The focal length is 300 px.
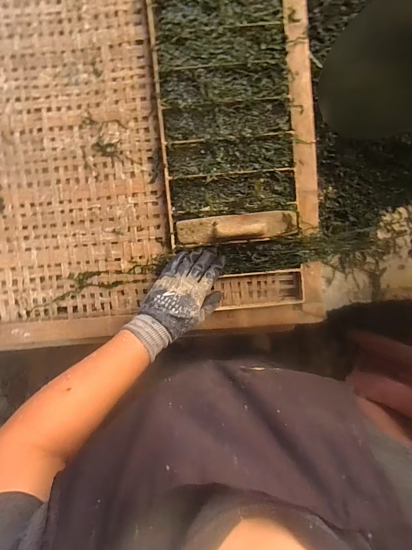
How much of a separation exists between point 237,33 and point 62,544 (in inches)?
26.67

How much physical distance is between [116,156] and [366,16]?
1.982ft

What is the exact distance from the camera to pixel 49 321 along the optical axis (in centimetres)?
58.8

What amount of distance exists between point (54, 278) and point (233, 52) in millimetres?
516

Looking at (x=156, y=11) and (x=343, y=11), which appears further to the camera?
(x=343, y=11)

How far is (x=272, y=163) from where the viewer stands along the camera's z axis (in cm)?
53.2

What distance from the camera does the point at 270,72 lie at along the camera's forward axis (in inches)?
20.56

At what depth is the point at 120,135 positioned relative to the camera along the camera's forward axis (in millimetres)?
555

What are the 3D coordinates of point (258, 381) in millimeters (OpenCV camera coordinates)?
(49, 98, 282)

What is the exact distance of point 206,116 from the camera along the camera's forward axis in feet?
1.739

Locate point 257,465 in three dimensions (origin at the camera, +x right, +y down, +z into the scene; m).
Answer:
(0.035, 0.132, 0.210)

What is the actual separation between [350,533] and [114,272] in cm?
49.7

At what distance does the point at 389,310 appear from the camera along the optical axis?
1121 mm

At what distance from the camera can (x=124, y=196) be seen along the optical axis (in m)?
0.562

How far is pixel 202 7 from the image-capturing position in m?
0.513

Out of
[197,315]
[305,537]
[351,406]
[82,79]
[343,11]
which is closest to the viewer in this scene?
[305,537]

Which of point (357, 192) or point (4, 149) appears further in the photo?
point (357, 192)

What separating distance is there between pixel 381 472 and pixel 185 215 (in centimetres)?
43.4

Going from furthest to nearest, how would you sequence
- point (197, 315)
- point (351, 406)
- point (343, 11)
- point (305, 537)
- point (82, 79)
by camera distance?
point (343, 11) → point (82, 79) → point (197, 315) → point (351, 406) → point (305, 537)

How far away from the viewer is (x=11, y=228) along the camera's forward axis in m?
0.572

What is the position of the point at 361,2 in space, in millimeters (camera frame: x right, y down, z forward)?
(322, -564, 631)

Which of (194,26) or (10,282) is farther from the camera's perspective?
(10,282)

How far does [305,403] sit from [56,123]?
60.3 cm
